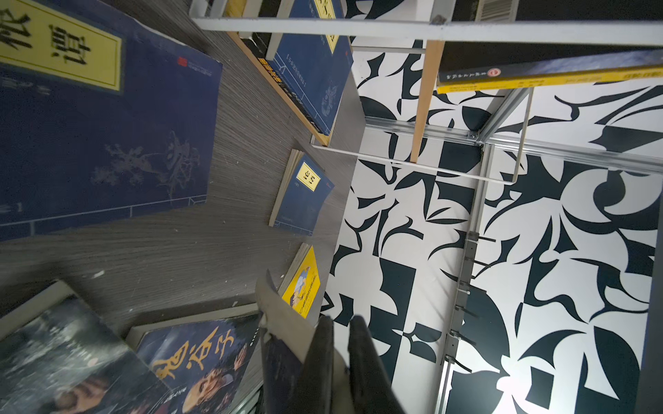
In the picture, is moving to the navy book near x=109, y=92 from the centre a move towards or away from the right edge?
A. away from B. towards
Answer: A.
Would a small pan to the left move the navy book closer to the edge of the picture?
A. yes B. no
Answer: B.
